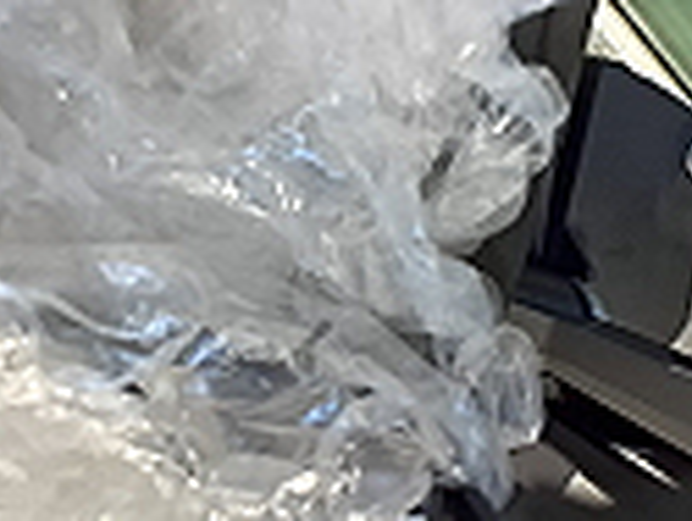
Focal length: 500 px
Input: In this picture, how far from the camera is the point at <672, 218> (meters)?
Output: 0.565 meters
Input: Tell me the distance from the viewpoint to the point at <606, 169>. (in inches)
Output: 20.8 inches
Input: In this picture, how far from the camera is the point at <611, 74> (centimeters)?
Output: 52.0 centimeters
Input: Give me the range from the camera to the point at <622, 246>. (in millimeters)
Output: 549 millimeters
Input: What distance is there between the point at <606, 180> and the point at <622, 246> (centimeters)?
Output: 8.0 centimeters
